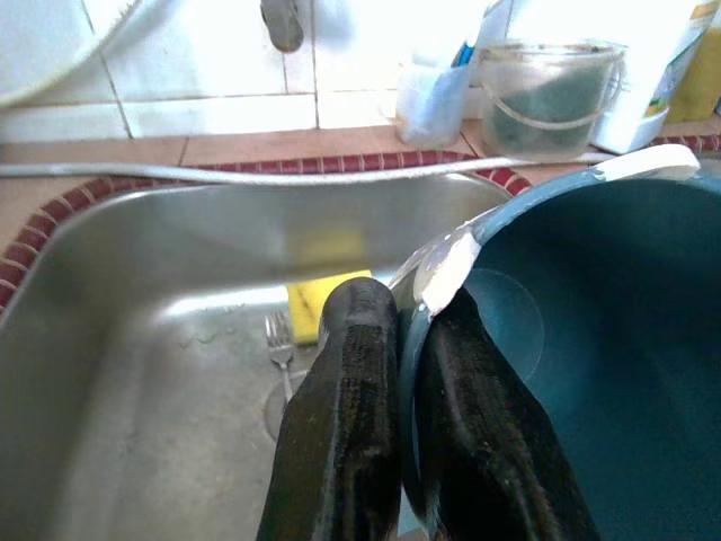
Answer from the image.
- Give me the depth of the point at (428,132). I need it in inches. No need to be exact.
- Close to 17 inches.
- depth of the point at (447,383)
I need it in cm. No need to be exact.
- 6 centimetres from the camera.
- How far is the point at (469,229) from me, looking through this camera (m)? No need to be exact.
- The point at (469,229) sits about 0.07 metres away.
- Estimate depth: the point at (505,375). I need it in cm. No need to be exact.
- Roughly 6 centimetres.
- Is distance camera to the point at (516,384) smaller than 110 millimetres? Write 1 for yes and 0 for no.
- 1
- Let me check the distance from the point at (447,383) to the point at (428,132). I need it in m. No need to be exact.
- roughly 0.39 metres
